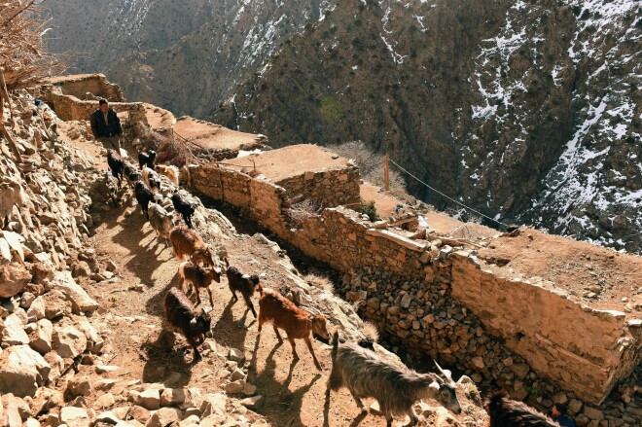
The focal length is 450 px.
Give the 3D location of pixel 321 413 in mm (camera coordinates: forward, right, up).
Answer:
(5016, 5, -2228)

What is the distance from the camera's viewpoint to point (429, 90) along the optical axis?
55.3 m

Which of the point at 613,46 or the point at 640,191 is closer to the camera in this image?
the point at 640,191

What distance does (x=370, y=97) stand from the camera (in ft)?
181

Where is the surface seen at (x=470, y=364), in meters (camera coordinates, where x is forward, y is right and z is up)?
(8.22, 2.72, -2.75)

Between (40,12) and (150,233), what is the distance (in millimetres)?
3906

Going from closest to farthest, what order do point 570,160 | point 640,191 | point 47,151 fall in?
point 47,151 < point 640,191 < point 570,160

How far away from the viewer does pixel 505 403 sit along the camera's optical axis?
496 cm

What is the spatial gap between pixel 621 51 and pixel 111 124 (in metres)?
53.6

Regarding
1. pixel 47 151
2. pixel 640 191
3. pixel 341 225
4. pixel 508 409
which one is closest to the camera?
pixel 508 409

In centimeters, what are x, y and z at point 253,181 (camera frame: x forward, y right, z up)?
(1241, -186, 88)

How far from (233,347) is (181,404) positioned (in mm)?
1658

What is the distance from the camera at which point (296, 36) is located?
190ft

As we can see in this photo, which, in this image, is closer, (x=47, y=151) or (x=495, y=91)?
(x=47, y=151)

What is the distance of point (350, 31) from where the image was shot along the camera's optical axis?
57156mm

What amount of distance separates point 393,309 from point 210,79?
74.7 meters

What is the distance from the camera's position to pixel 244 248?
9305 mm

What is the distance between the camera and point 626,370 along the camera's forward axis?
24.3ft

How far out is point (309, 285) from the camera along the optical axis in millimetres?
8906

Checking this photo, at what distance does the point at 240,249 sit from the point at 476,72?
176 ft

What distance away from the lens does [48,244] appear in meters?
5.70

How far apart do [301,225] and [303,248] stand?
2.01ft

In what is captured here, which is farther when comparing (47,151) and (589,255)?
(589,255)
